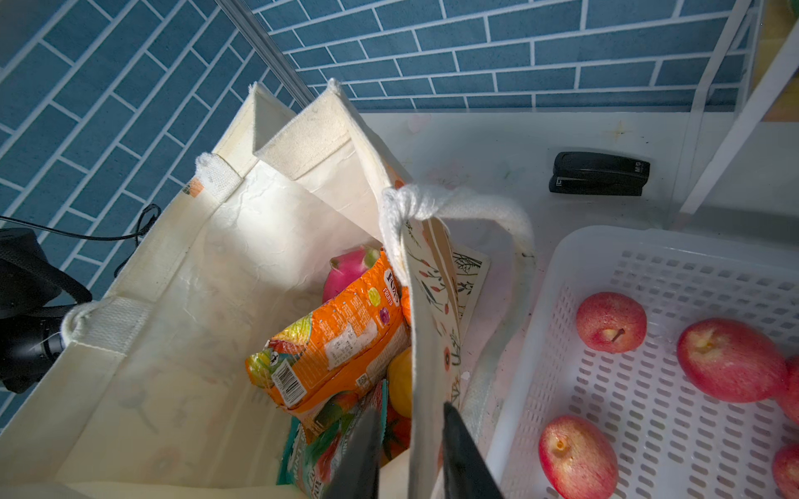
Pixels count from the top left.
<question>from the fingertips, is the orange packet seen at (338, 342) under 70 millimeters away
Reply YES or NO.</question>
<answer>NO</answer>
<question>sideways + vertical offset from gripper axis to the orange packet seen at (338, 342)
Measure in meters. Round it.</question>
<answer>left: 0.05 meters, down: 0.07 meters</answer>
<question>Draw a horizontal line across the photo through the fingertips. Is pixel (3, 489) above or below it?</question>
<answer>below</answer>
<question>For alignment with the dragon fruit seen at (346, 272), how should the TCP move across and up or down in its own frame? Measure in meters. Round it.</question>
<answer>left: 0.06 meters, down: 0.05 meters</answer>
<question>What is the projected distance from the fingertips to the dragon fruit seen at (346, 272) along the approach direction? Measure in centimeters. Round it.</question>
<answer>19 centimeters</answer>
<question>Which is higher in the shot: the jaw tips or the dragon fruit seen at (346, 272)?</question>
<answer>the dragon fruit seen at (346, 272)</answer>
